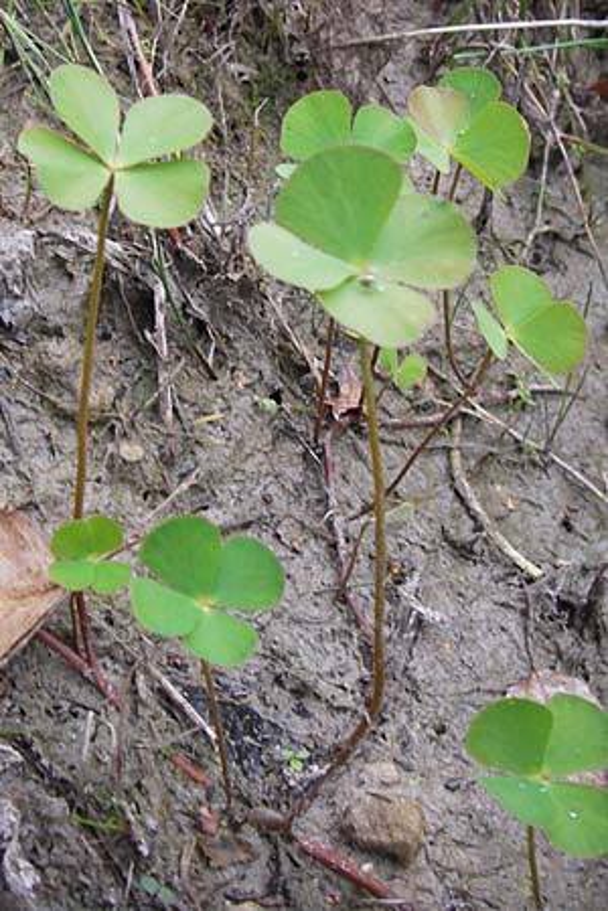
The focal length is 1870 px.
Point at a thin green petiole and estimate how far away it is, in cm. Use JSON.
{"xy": [377, 598], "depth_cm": 29.3}
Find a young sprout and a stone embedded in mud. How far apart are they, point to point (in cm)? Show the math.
Young sprout: at (120, 150), depth ≈ 28.5 cm
Stone embedded in mud: at (386, 824), depth ≈ 30.8 cm
Gap across the image ≈ 11.5 cm
Depth gap = 30.8 − 28.5 = 2.3 cm
Distance = √(gap across the image² + depth gap²) = √(11.5² + 2.3²) = 11.7 cm
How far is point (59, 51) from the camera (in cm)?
39.9
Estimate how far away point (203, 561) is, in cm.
28.2
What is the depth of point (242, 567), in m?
0.282
